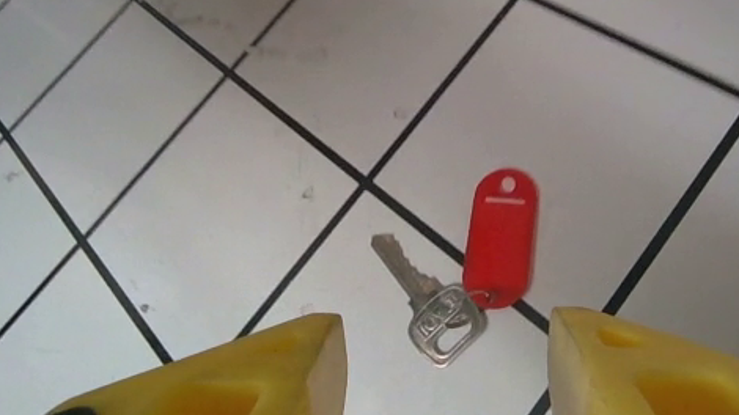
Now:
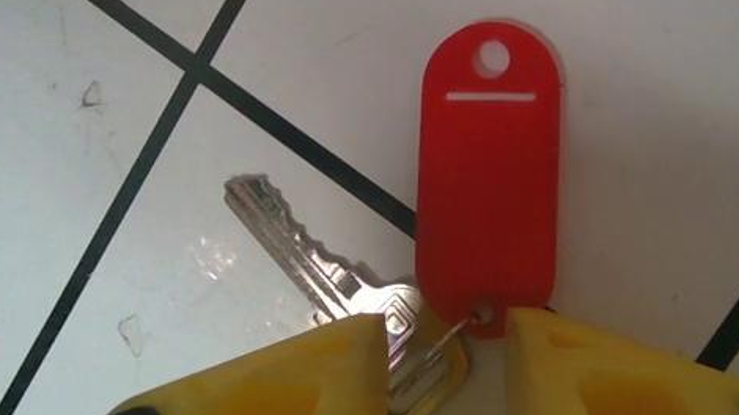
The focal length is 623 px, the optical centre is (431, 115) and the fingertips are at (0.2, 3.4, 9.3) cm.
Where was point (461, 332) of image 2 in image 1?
[481, 307]
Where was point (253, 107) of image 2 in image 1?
[391, 202]
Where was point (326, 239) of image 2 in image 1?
[419, 265]
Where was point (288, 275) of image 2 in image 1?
[399, 283]
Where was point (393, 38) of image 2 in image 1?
[463, 174]
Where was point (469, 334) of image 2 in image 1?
[484, 307]
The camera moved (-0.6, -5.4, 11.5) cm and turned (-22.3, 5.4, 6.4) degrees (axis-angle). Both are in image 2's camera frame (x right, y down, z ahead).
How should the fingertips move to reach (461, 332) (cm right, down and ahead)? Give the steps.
Match in image 1: (481, 307)
Lens distortion: small
Without the rotation = (481, 307) rotated by (22.3, -5.4, -6.4) degrees = (428, 55)
Shift in y = 55 - 332 = -277 px
Pixels from centre = 55 - 115 = -60 px
Depth = (focal length * move down - pixels from centre * move ahead) / shift = (623 * (-5.4) - (-60) * 11.5) / (-277) = (-3364.2 - (-690)) / (-277) = -2674.2 / (-277) = 9.7 cm
Right of the camera = (x - centre x) * depth / focal length = (461 - 431) * 9.7 / 623 = 0.5 cm
Down from the camera = (y - centre y) * depth / focal length = (332 - 115) * 9.7 / 623 = 3.4 cm
Offset = (right, down, depth) - fingertips = (0.5, 3.4, 9.7) - (0.2, 3.4, 9.3) = (0.3, 0.0, 0.4) cm
Between the fingers? yes
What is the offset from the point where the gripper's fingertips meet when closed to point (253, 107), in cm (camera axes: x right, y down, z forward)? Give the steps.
Match in image 1: (391, 202)
Lens distortion: small
Without the rotation = (391, 202) rotated by (22.3, -5.4, -6.4) degrees = (326, -37)
Shift in y = -37 - 107 = -144 px
Pixels from centre = -37 - 115 = -152 px
Depth = (focal length * move down - pixels from centre * move ahead) / shift = (623 * (-5.4) - (-152) * 11.5) / (-144) = (-3364.2 - (-1748)) / (-144) = -1616.2 / (-144) = 11.2 cm
Right of the camera = (x - centre x) * depth / focal length = (253 - 431) * 11.2 / 623 = -3.2 cm
Down from the camera = (y - centre y) * depth / focal length = (107 - 115) * 11.2 / 623 = -0.1 cm
Offset = (right, down, depth) - fingertips = (-3.2, -0.1, 11.2) - (0.2, 3.4, 9.3) = (-3.4, -3.5, 1.9) cm
Between the fingers? no
